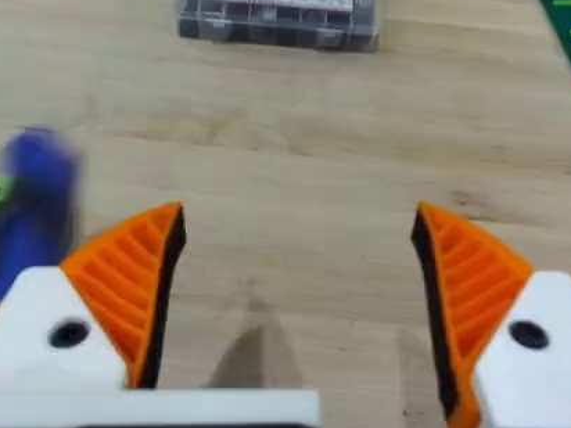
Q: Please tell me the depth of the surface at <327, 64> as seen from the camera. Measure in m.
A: 0.443 m
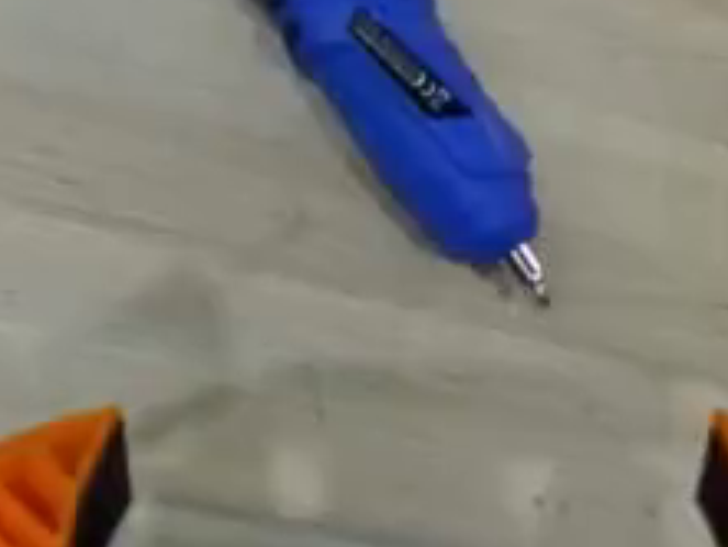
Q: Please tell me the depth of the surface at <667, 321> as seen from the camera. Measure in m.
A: 0.456 m
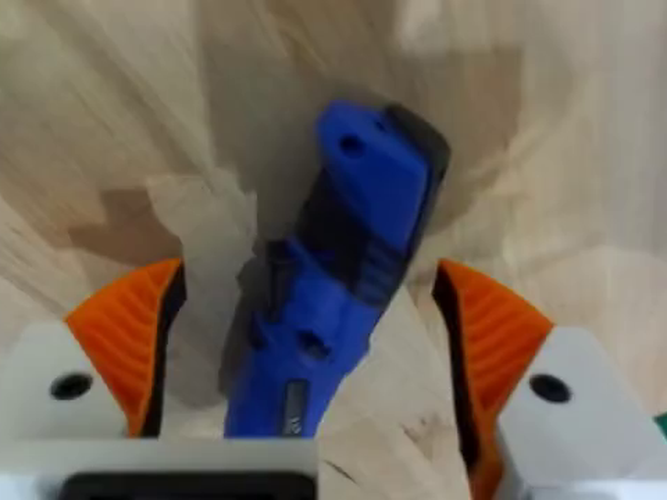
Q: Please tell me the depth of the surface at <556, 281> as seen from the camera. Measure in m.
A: 0.257 m
